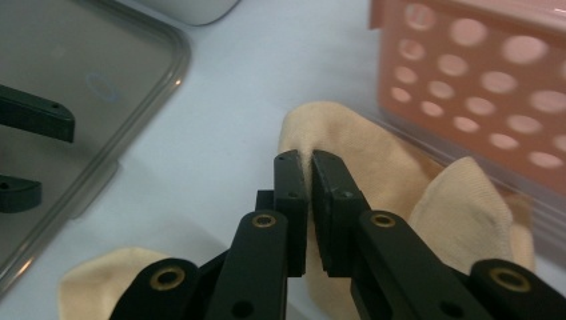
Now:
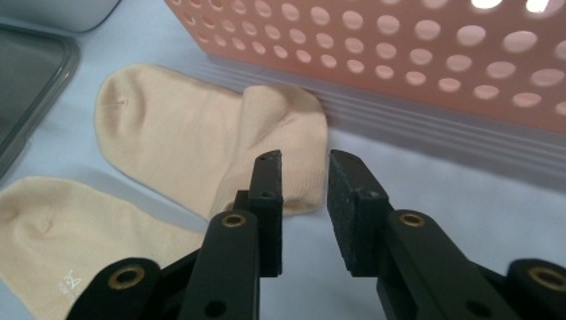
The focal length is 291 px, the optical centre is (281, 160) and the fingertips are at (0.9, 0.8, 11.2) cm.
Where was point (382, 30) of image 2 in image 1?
out of view
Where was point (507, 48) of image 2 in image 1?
out of view
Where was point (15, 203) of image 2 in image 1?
[111, 269]
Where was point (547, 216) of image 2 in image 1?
out of view
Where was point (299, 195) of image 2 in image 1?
out of view
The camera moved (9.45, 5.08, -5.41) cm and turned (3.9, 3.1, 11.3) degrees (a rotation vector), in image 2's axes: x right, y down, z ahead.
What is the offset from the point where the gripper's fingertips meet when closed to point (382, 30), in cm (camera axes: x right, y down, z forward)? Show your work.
Match in image 1: out of view, so can't triangulate
Depth by eye: about 12.2 cm
Right of the camera = (x - centre x) * depth / focal length = (382 - 281) * 12.2 / 291 = 4.2 cm
Down from the camera = (y - centre y) * depth / focal length = (30 - 160) * 12.2 / 291 = -5.5 cm
Offset = (right, down, depth) - fingertips = (4.2, -5.5, 12.2) - (0.9, 0.8, 11.2) = (3.3, -6.3, 1.0) cm
Between the fingers? no
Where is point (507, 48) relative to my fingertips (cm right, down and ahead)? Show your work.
Match in image 1: out of view, so can't triangulate
Depth by eye: about 10.5 cm
Right of the camera: about 8.3 cm
Down from the camera: about -4.1 cm
Offset = (right, down, depth) - fingertips = (8.3, -4.1, 10.5) - (0.9, 0.8, 11.2) = (7.4, -4.9, -0.7) cm
Between the fingers? no
